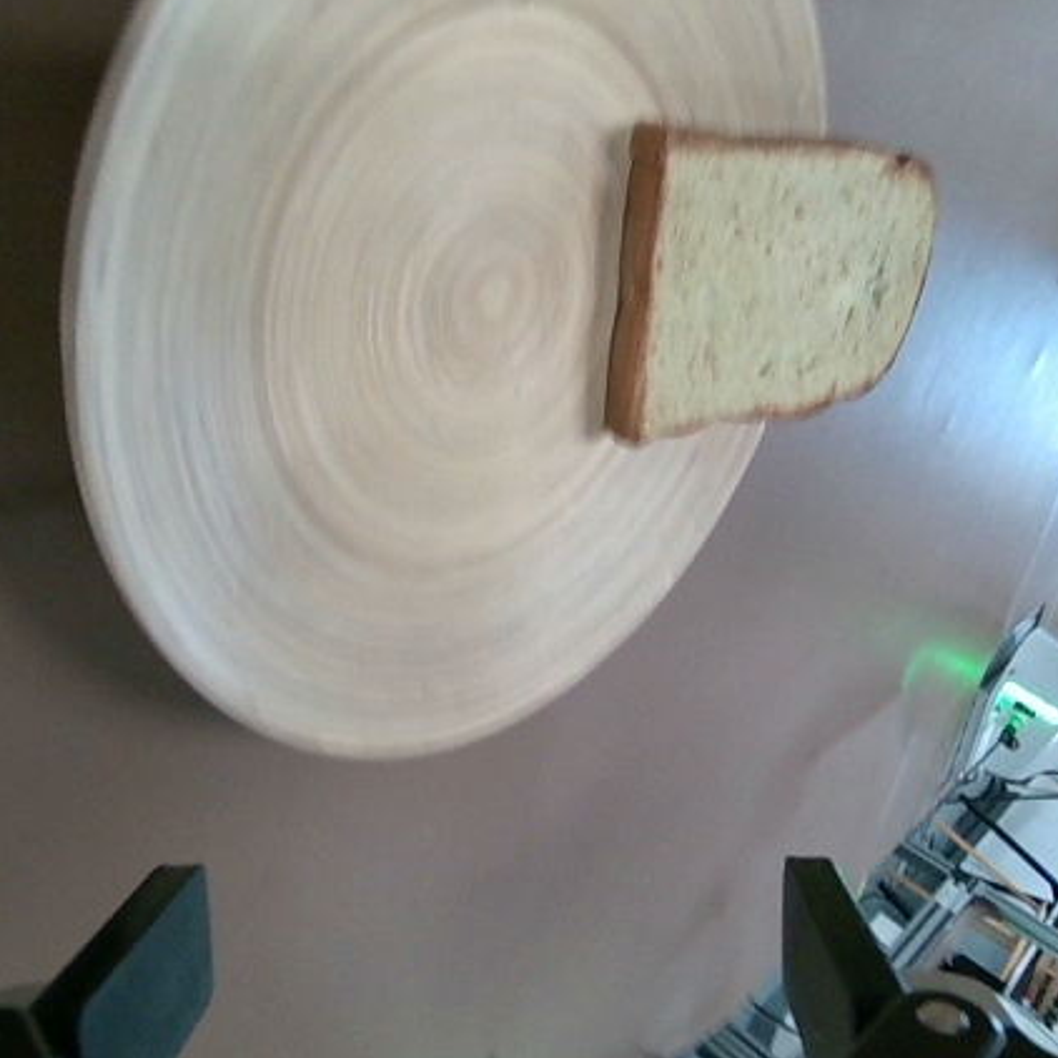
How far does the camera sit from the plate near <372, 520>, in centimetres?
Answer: It's roughly 31.2 centimetres from the lens.
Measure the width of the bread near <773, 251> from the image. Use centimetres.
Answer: 10.9 centimetres or so.
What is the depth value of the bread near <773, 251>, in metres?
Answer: About 0.367 metres from the camera.
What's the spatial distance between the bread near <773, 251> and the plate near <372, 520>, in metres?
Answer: Approximately 0.182 metres.
